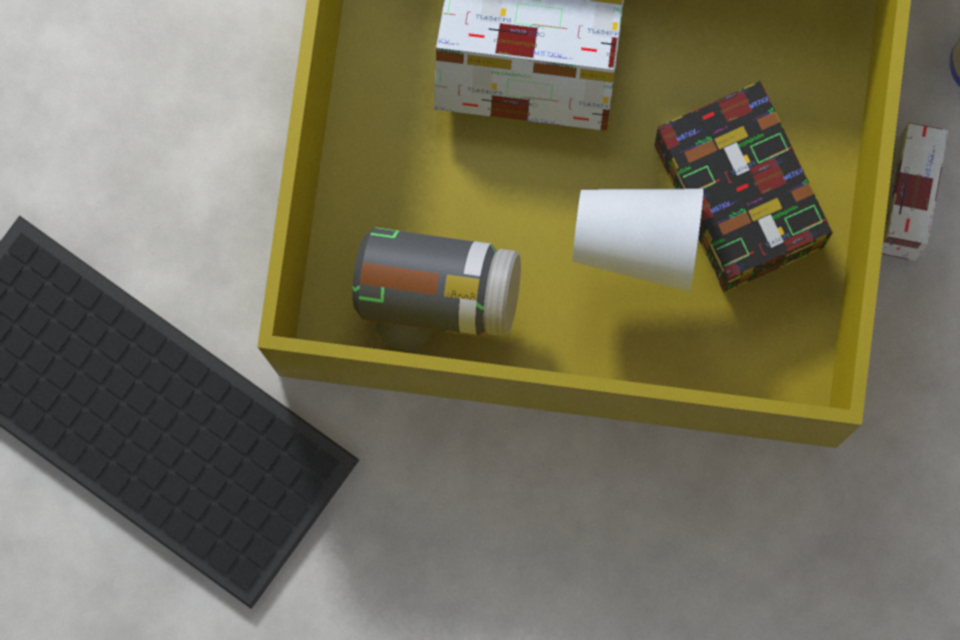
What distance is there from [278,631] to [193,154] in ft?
1.144

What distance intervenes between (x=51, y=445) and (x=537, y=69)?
0.434 m

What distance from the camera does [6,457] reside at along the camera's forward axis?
7.096 ft

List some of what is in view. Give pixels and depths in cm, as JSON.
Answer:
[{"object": "box", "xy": [744, 186], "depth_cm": 210.6}, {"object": "jar", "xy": [436, 283], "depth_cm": 206.9}]

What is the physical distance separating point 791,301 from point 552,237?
0.177 m

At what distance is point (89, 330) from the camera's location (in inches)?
84.91

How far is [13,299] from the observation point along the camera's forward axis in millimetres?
2161

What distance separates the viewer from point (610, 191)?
2.071 metres

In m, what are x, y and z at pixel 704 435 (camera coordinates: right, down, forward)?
(0.160, 0.082, 2.155)

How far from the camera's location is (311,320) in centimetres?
216.9

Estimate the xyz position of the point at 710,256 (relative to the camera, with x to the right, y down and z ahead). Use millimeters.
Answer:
(163, -45, 2145)

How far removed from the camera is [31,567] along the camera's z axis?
7.061 ft

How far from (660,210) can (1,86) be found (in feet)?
1.642

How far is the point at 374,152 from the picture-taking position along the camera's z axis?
2.184 metres

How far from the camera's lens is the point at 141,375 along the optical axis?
215.5 cm
